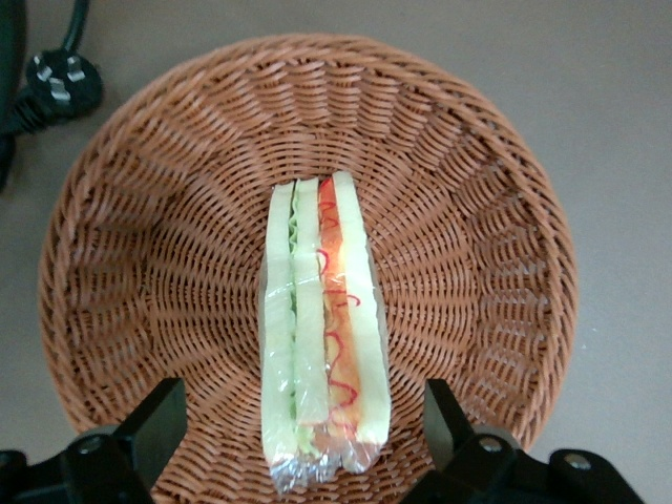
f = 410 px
Prompt: Should someone behind the camera, looking the same way, grab the black plug near 62,82 with their right or left hand if they want to reach across their body? Return JSON.
Response: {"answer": "right"}

Prompt: Which side edge of the image is the black plug near 62,82 not nearer to than the sandwich near 320,336, right or left? Return JSON.
Response: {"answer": "right"}

